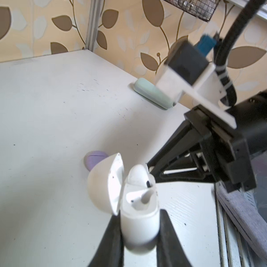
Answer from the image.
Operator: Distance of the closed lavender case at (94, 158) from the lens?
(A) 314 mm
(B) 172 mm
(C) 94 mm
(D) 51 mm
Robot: (A) 314 mm
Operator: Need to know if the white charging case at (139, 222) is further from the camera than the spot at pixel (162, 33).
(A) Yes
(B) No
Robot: (B) No
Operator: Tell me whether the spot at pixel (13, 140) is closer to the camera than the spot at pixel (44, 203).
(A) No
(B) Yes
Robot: (A) No
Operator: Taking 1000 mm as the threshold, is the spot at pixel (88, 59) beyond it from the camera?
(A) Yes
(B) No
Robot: (B) No
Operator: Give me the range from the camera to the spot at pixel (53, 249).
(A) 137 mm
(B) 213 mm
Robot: (B) 213 mm
